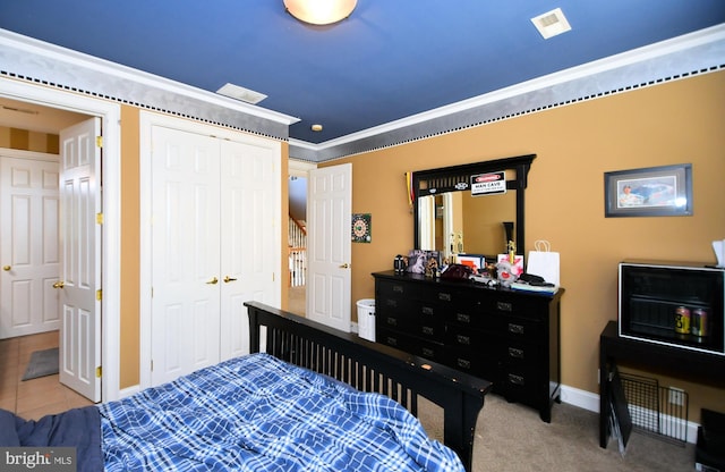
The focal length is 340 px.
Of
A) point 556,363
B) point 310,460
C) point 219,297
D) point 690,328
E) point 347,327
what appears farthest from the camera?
point 347,327

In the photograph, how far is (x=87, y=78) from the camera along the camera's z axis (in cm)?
255

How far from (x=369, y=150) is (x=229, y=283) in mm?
2301

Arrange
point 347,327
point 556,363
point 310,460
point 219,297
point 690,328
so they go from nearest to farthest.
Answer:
point 310,460 < point 690,328 < point 556,363 < point 219,297 < point 347,327

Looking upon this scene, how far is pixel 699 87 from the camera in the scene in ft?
7.28

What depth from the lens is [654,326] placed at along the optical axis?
213 cm

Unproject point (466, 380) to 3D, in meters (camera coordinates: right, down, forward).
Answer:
(0.37, 0.52, 1.21)

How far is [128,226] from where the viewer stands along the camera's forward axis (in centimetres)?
275

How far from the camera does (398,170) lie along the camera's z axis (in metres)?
4.02

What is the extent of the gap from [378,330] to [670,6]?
3156 mm

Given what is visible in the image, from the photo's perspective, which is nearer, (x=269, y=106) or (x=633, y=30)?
(x=633, y=30)

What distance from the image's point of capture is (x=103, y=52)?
2410 millimetres

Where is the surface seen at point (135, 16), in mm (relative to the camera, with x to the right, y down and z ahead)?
(-1321, -1275, 1977)

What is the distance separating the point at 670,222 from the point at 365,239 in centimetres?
293

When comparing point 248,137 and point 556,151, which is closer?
point 556,151

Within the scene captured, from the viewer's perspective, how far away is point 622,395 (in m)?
2.32

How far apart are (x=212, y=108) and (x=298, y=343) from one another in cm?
245

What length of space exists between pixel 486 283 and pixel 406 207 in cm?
140

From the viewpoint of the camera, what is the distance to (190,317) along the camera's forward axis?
3.10m

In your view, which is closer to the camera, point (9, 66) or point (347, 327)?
point (9, 66)

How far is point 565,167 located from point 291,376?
8.48 feet

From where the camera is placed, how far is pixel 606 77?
2537mm

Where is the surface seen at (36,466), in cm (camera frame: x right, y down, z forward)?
(-96, 68, 100)
